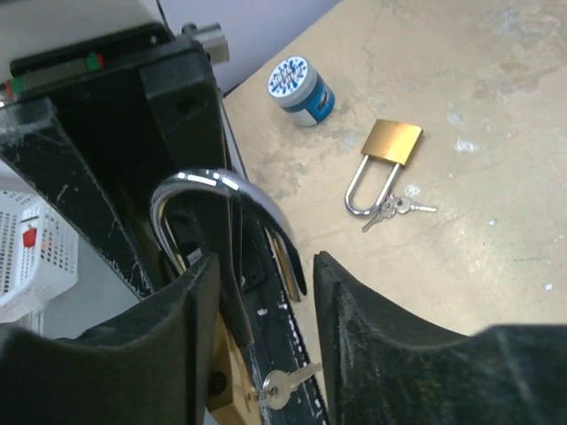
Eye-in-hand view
Depth estimate for the small silver key seen at (286,383), please. Tell me briefly.

6.8 inches.

Depth estimate for the blue-and-white jar seen at (299,88), please. Tell me briefly.

18.4 inches.

Depth estimate for the shackle seen at (223,190), please. Tell me briefly.

4.9 inches.

Depth estimate for pixel (288,322), please. Tell me briefly.

17.3 inches.

Depth estimate for pixel (180,166), please. Tell me briefly.

5.3 inches.

Depth estimate for pixel (325,76), please. Tell me briefly.

21.5 inches.

Of pixel (172,265) and pixel (150,298), which is a longer way from the camera? Answer in a sentence.

Pixel (172,265) is more distant.

